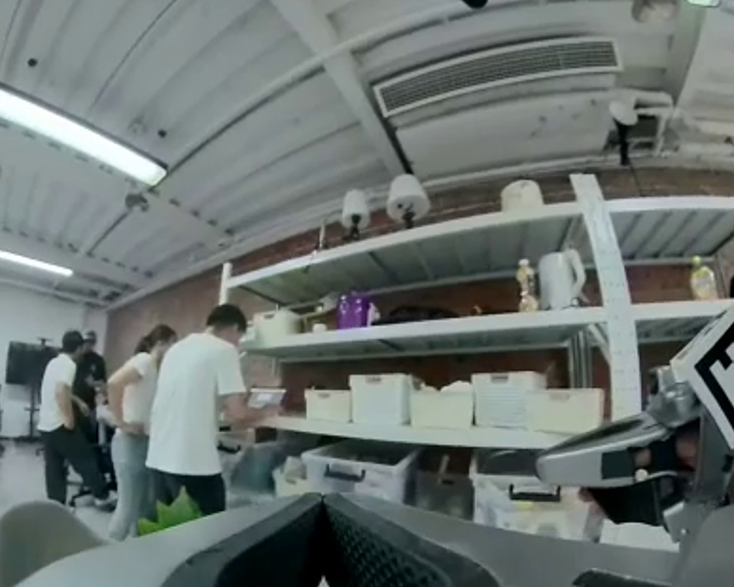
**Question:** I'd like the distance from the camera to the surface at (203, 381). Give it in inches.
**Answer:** Along the camera's viewing axis, the surface at (203, 381) is 41.1 in out.

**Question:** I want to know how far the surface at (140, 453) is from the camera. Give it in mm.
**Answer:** The estimated depth of the surface at (140, 453) from the camera is 1061 mm.

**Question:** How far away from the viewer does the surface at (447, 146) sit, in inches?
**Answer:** The range from the camera to the surface at (447, 146) is 67.4 in.

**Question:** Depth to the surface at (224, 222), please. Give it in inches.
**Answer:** Looking through the camera, the surface at (224, 222) is about 112.8 in away.

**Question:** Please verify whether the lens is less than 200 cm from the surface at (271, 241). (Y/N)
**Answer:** N

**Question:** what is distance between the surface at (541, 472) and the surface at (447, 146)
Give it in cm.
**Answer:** Taking depth into account, the surface at (541, 472) and the surface at (447, 146) are 186.6 cm apart.

